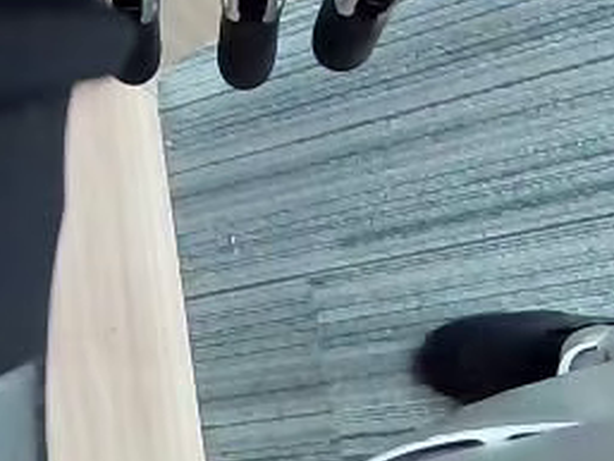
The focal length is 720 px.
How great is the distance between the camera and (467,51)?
64.4cm

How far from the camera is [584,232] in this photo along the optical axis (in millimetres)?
603

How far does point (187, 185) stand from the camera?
67.5cm

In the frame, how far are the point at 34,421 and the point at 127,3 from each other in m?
0.101

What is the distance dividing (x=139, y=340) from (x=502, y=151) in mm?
329

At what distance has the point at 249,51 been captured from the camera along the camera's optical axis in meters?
0.195

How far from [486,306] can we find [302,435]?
7.09 inches

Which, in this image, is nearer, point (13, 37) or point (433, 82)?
point (13, 37)

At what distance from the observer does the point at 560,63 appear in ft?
2.059

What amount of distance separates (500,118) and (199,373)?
1.081ft

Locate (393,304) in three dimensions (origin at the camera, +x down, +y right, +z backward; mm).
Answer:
(62, 66, -621)

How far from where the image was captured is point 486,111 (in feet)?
2.074

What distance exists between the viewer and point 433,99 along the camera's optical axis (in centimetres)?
64.3

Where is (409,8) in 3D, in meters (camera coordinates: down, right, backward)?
(-0.190, 0.083, -0.659)

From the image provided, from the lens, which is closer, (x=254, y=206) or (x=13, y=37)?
(x=13, y=37)

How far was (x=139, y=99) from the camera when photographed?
0.669m

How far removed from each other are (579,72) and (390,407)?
29.9 cm

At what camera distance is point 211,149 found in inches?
26.64

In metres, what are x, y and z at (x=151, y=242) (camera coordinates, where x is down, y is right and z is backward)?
(0.011, -0.138, -0.629)
